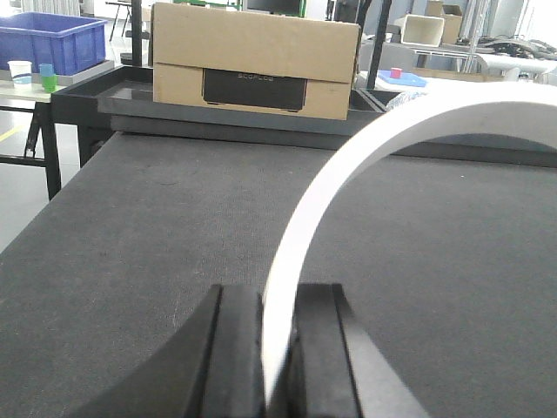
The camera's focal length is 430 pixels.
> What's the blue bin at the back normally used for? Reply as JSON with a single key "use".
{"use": "storing and carrying items"}
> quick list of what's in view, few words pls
dark work surface, curved white strip, gripper fingers, cardboard box, blue bin, cups
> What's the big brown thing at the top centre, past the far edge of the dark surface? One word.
box
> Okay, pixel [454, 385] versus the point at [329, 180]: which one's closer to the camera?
point at [329, 180]
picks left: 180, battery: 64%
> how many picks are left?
There are 180 picks left.
